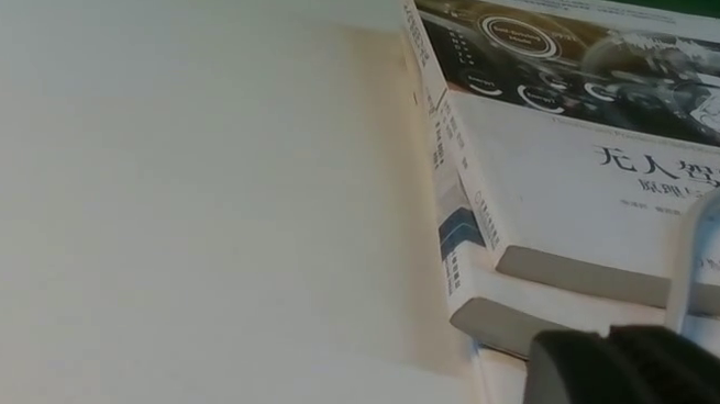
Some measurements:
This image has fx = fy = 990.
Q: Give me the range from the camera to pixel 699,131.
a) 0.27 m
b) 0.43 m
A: b) 0.43 m
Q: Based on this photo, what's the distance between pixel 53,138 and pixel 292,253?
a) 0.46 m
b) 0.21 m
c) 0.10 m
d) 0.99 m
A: c) 0.10 m
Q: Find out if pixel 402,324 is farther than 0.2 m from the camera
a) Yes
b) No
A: a) Yes
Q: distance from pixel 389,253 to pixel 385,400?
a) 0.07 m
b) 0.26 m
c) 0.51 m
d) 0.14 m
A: a) 0.07 m
